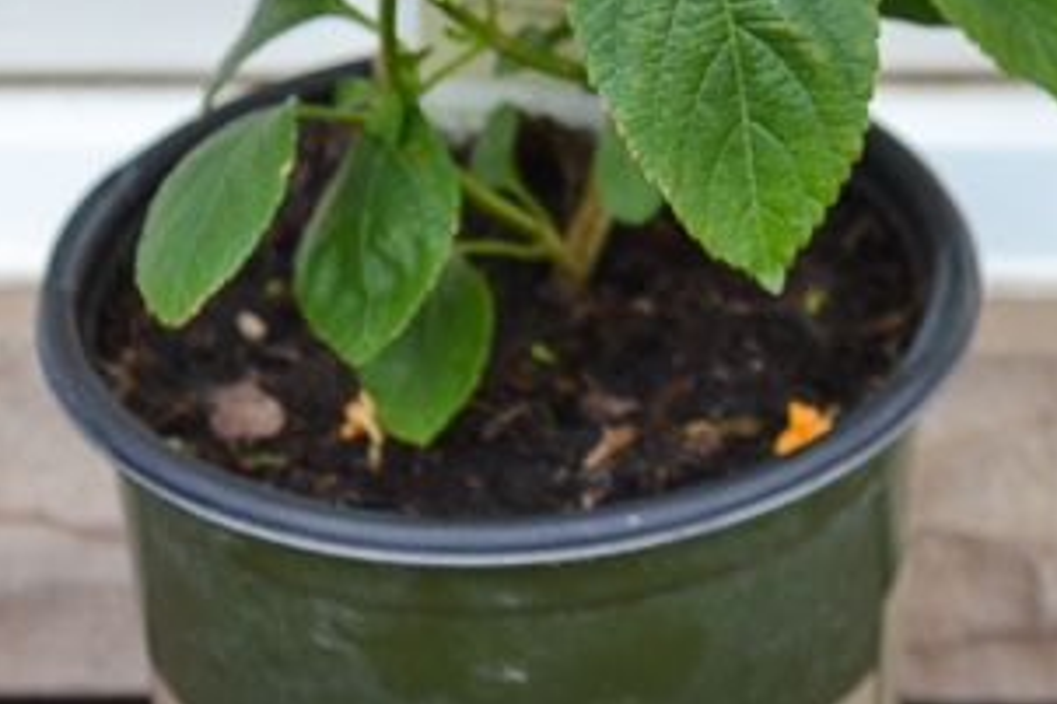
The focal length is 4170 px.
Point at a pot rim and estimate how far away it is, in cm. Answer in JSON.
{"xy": [516, 534], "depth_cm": 55.4}
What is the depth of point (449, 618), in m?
0.564
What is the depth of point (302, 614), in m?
0.573
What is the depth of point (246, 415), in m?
0.600
